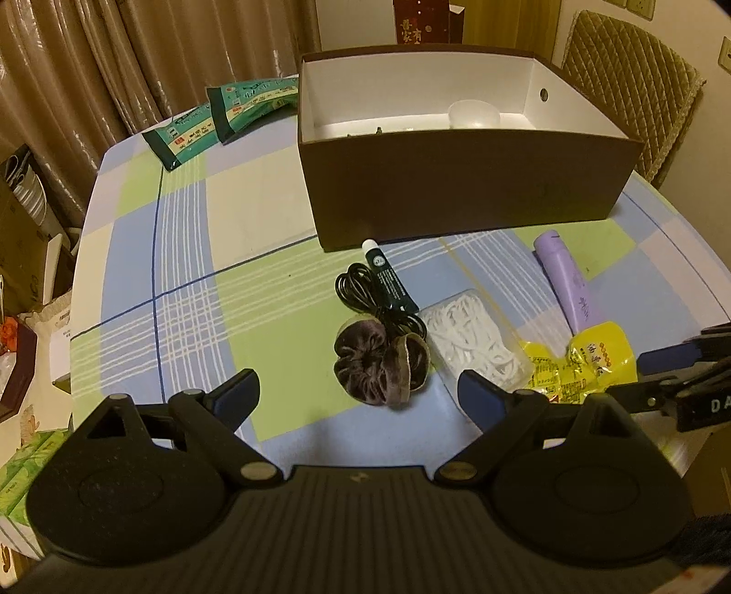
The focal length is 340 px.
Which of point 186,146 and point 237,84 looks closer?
point 186,146

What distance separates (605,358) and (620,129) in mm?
253

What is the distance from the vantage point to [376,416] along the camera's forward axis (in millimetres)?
230

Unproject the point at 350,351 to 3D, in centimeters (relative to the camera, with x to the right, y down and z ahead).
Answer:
(-0.7, 4.1, 22.9)

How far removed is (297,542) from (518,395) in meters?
0.079

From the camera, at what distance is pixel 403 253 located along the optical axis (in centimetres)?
31.6

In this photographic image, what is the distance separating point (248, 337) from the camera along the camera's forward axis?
275 millimetres

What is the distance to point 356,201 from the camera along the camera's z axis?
0.892ft

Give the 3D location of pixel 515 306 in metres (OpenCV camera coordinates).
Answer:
(0.134, 0.014, 0.273)

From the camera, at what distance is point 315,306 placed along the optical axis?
0.289 meters

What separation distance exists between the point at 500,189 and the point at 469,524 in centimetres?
28.6

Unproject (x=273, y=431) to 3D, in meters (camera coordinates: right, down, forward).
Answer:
(-0.064, 0.102, 0.228)

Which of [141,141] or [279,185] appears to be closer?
[279,185]

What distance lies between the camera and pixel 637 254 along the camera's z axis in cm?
29.4

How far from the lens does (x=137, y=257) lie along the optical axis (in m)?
0.333

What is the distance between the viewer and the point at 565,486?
4.8 centimetres

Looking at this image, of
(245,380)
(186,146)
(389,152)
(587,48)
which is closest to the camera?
(245,380)

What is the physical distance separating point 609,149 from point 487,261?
6.70 inches

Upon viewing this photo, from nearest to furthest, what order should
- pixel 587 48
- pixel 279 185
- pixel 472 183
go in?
pixel 472 183 < pixel 279 185 < pixel 587 48

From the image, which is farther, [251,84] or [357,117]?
[251,84]

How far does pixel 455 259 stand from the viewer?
1.008 feet

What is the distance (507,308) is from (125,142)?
706 mm

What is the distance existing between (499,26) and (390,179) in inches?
31.89
